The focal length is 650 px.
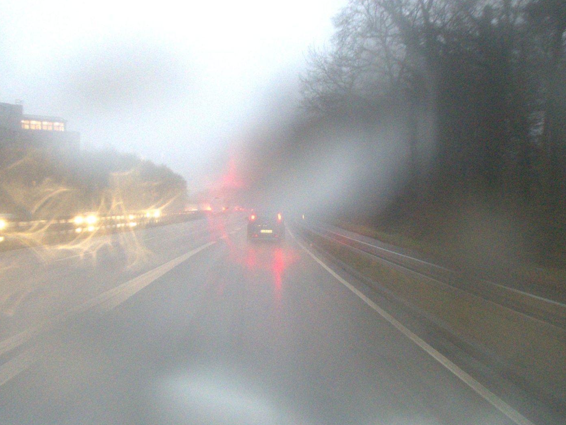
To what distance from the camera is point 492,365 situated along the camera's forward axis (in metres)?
6.95

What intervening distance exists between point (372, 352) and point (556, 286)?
8629mm

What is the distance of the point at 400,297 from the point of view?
1111 cm

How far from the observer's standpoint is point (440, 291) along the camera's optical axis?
443 inches

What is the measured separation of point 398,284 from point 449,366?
5747 millimetres

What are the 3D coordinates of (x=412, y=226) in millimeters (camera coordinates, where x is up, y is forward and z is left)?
(-762, 38562, -7566)

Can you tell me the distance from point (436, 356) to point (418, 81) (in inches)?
1594

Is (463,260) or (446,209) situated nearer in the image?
(463,260)

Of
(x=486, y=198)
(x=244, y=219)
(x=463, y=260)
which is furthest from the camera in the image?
(x=486, y=198)

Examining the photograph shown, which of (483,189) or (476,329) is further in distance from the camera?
(483,189)

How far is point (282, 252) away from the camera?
27.1m

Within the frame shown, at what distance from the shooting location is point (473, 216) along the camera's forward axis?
1099 inches

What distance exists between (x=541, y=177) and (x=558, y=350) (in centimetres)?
1301

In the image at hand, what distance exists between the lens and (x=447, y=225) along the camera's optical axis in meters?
31.5

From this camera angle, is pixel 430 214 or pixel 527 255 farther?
pixel 430 214

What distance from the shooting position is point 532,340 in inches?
277

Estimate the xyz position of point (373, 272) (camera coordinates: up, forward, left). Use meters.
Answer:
(-1.25, 14.46, -2.00)

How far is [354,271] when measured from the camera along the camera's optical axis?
1576 cm

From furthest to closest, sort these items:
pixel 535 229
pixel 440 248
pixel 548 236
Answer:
1. pixel 440 248
2. pixel 535 229
3. pixel 548 236

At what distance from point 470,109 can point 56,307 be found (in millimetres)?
14807

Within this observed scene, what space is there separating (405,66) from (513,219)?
27.3 m

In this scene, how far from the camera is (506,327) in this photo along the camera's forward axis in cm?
830

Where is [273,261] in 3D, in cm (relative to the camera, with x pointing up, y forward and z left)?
(-196, 2736, 40)
